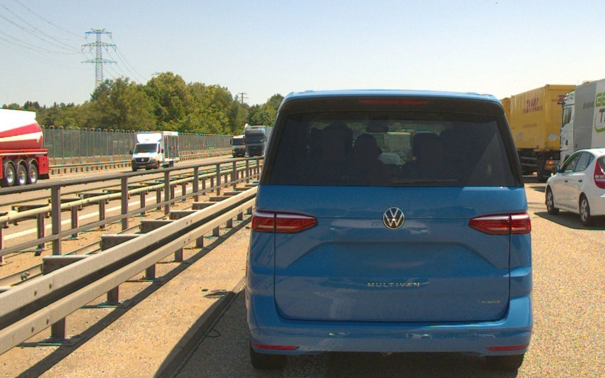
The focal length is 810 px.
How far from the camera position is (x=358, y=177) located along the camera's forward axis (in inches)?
191

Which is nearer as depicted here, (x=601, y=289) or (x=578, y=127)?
(x=601, y=289)

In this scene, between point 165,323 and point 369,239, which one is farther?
point 165,323

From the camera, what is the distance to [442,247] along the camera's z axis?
4802 mm

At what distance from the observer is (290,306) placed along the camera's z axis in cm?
487

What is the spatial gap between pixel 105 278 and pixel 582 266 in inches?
262

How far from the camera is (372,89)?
5367 mm

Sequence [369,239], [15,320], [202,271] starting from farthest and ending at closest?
[202,271]
[369,239]
[15,320]

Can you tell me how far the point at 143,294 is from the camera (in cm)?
800

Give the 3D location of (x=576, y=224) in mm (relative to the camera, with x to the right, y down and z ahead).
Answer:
(5382, 683, 15477)

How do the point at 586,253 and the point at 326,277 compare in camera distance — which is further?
the point at 586,253

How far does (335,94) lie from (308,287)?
1.10 metres

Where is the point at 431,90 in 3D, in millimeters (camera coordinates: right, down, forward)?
(813, -592, 5027)

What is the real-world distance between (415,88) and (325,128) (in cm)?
83

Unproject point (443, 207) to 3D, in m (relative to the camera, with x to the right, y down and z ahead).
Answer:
(0.84, 0.10, 4.78)

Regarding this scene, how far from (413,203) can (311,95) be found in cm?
87

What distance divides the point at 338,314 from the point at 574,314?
10.8ft

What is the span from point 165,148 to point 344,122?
2490 inches

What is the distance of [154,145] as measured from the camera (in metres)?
67.3

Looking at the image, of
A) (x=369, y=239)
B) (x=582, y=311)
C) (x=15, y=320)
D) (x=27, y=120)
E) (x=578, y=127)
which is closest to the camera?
(x=15, y=320)

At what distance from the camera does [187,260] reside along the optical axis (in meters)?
10.1

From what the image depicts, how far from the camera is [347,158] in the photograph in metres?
4.93

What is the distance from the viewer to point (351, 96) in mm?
4761
